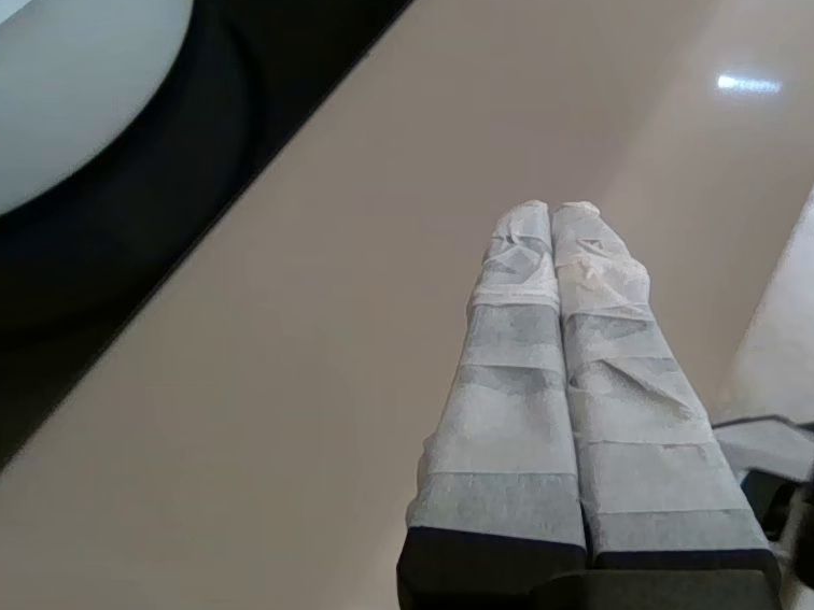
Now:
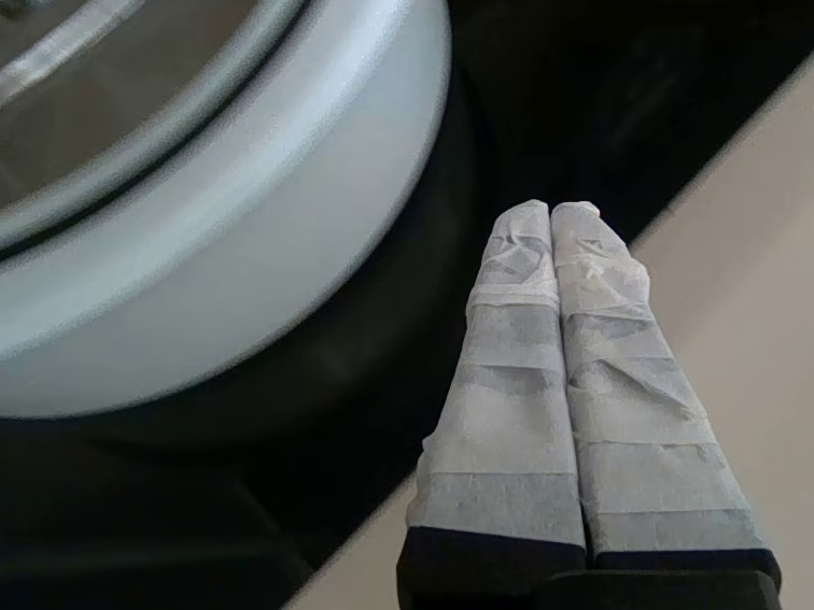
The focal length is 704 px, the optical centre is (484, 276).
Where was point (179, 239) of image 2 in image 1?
out of view
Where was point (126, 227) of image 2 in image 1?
out of view
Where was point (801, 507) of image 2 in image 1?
[480, 223]
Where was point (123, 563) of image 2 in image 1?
out of view
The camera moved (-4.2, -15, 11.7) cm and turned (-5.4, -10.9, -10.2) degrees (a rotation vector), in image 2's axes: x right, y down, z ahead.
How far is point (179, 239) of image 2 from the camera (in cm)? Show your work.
Same point in image 1: out of view, so can't triangulate
Estimated depth ≈ 18.1 cm
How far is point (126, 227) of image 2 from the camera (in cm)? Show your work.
Same point in image 1: out of view, so can't triangulate
Estimated depth ≈ 17.8 cm
